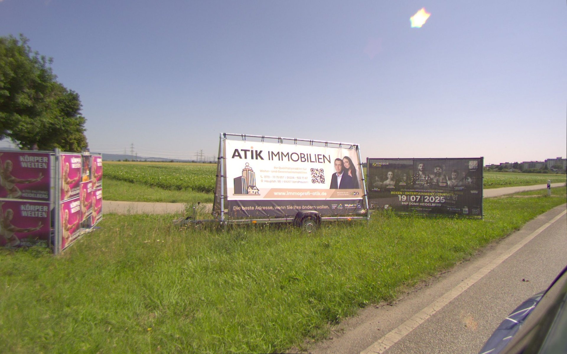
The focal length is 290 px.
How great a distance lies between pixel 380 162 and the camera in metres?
10.0

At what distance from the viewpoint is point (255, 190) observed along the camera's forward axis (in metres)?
6.95

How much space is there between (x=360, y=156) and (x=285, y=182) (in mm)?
2518

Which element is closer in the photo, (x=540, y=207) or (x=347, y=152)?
(x=347, y=152)

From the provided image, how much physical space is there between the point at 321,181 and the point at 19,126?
26.3 m

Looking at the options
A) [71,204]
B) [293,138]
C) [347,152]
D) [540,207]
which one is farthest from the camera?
[540,207]

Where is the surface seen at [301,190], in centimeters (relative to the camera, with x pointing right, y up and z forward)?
(54, -42, 739)

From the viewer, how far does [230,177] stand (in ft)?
22.3

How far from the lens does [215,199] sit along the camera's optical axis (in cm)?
743

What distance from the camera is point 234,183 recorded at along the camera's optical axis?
6.79 m

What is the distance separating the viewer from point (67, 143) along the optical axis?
5864 cm

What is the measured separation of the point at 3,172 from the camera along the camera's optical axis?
539cm

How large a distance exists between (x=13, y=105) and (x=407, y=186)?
2800 centimetres

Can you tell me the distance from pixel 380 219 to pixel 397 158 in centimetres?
250

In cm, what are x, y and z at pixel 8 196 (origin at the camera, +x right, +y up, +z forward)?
(-500, -40, 540)

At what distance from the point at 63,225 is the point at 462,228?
8.60 m

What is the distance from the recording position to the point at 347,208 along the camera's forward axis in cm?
769

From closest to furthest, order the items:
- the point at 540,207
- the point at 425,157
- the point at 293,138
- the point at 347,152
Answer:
the point at 293,138, the point at 347,152, the point at 425,157, the point at 540,207

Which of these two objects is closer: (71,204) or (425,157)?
(71,204)

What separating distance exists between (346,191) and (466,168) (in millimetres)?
4244

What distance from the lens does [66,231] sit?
537 centimetres

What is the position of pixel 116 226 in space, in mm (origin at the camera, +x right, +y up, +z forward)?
(-3773, -1182, 6764)
